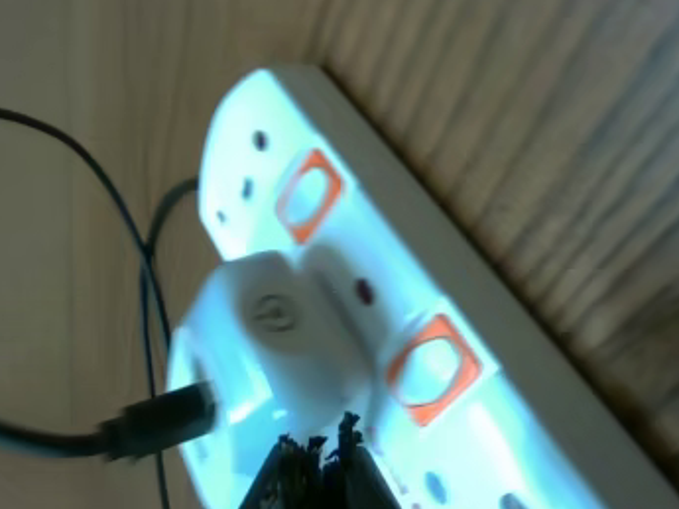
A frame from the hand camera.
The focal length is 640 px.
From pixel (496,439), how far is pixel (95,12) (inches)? 13.5
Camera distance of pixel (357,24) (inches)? 6.7
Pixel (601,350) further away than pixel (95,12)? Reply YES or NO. NO
